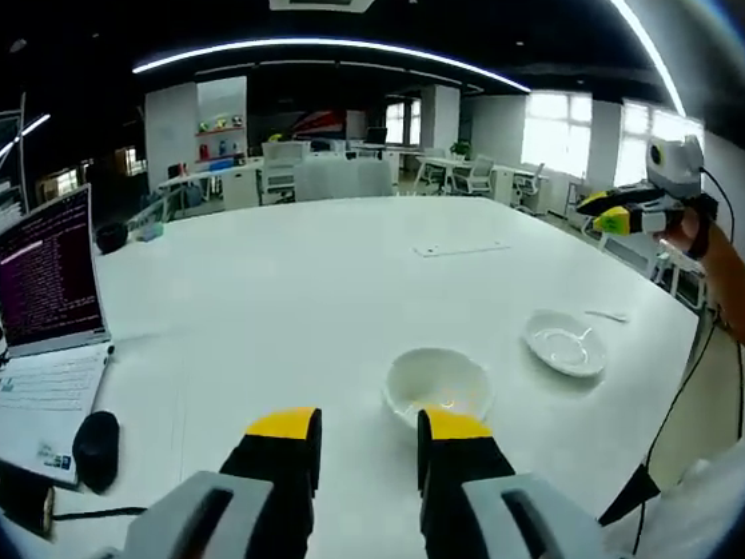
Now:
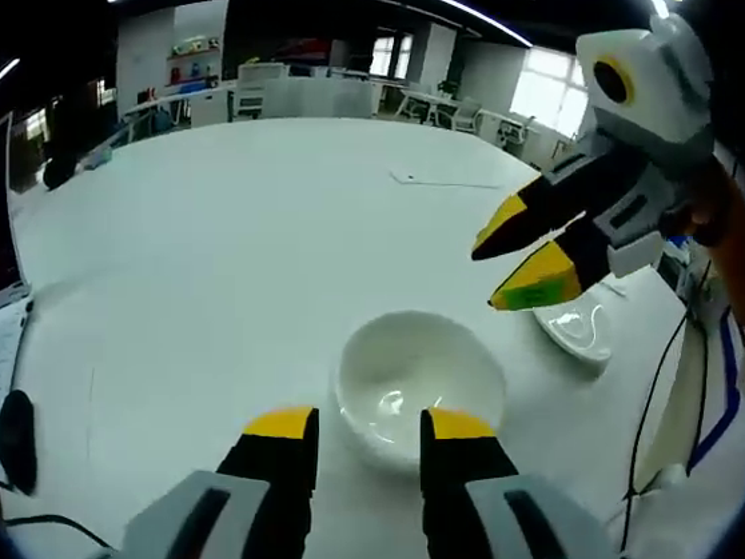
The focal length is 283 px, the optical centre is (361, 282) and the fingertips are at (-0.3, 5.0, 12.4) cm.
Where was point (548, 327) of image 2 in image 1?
[537, 351]
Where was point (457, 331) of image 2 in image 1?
[462, 359]
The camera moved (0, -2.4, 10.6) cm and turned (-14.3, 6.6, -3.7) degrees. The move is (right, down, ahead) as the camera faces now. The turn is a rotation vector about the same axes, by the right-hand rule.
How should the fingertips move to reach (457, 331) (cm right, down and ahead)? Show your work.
In image 1: (462, 359)
Lens distortion: too large to triangulate
Depth by eye ≈ 17.1 cm
Right of the camera ≈ 6.1 cm
Down from the camera ≈ 3.1 cm
Offset = (right, down, depth) - fingertips = (6.1, 3.1, 17.1) - (-0.3, 5.0, 12.4) = (6.4, -1.9, 4.7) cm
If I closed now, would that point be between the fingertips? no
